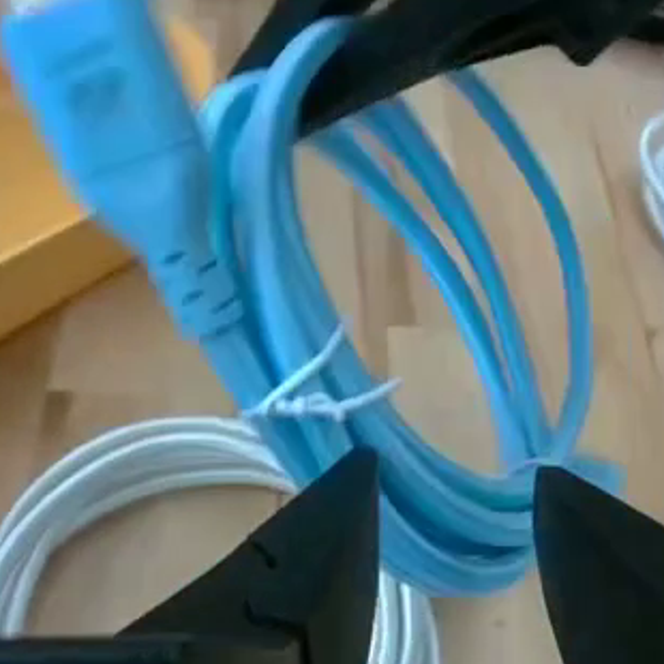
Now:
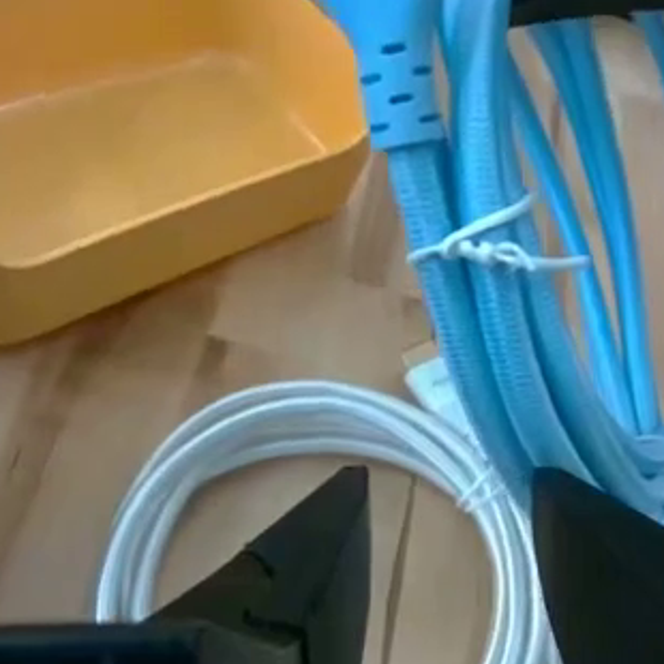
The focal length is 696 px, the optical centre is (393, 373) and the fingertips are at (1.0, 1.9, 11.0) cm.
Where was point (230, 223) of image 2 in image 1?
[47, 274]
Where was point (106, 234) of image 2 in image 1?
out of view
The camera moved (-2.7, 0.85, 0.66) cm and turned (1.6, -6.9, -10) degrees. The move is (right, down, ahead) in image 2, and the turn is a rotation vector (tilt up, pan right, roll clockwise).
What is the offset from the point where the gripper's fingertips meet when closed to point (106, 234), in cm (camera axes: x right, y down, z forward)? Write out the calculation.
Match in image 1: out of view, so can't triangulate
Estimated depth ~ 21.6 cm
Right of the camera = (x - centre x) * depth / focal length = (106 - 393) * 21.6 / 696 = -8.9 cm
Down from the camera = (y - centre y) * depth / focal length = (234 - 373) * 21.6 / 696 = -4.3 cm
From the fingertips = (right, down, depth) - fingertips = (-8.9, -4.3, 21.6) - (1.0, 1.9, 11.0) = (-9.9, -6.2, 10.6) cm
Between the fingers? no
